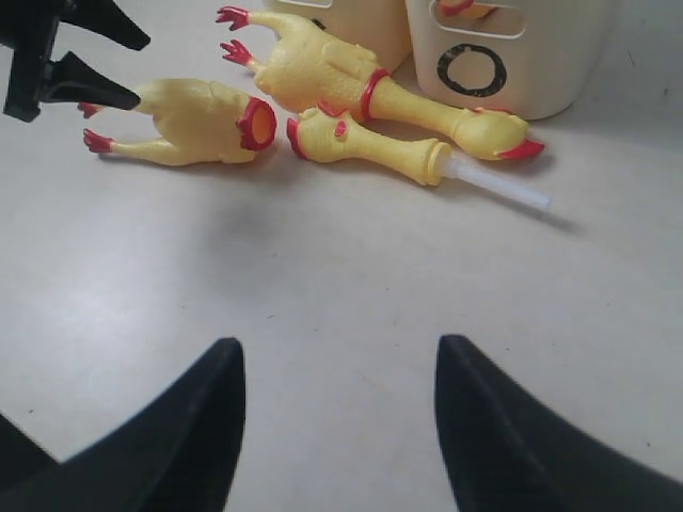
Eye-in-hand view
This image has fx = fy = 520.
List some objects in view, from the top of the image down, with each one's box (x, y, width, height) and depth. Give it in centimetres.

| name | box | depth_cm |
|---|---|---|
| white plastic bin | [406, 0, 214, 119] | 43.8 |
| white plastic bin | [264, 0, 148, 73] | 52.4 |
| yellow rubber chicken | [217, 6, 327, 154] | 49.6 |
| yellow rubber chicken | [83, 79, 193, 87] | 49.2 |
| yellow rubber chicken | [287, 105, 265, 106] | 49.2 |

